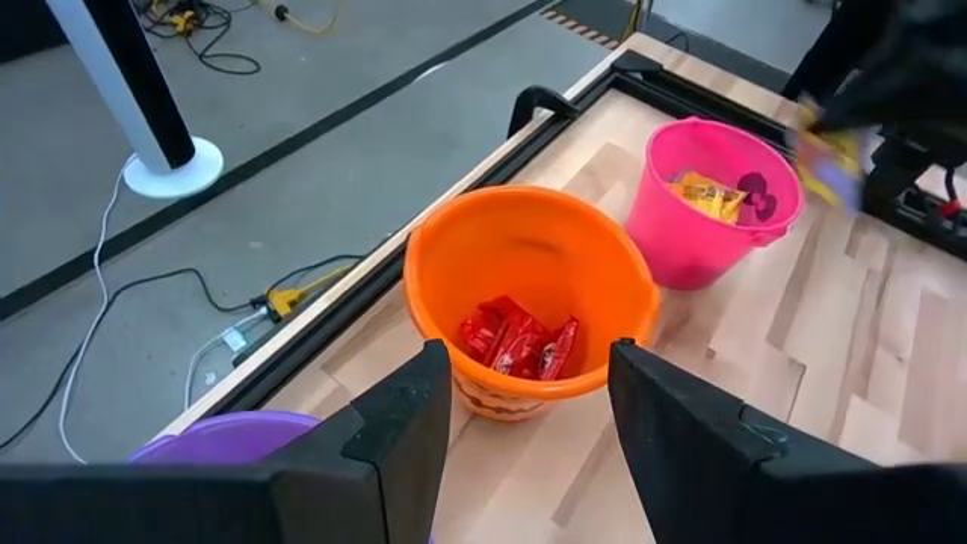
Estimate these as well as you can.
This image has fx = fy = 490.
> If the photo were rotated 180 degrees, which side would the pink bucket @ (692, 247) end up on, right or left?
left
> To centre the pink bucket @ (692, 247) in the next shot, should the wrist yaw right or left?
right
